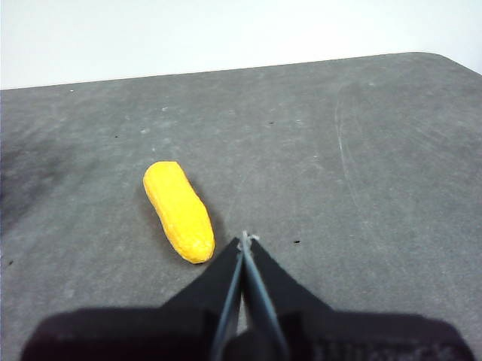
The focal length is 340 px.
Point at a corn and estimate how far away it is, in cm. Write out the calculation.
Pixel: (178, 211)
Edge pixels: (160, 221), (202, 202)
Size in the image = sqrt((202 - 160)**2 + (221 - 202)**2) = 46 px
Actual size ~ 3.9 cm
Depth = focal length * actual size / size in the image = 340 * 3.9 / 46 = 28.8 cm
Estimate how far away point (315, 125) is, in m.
0.48
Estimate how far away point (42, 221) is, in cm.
34.3
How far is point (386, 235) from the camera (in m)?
0.29
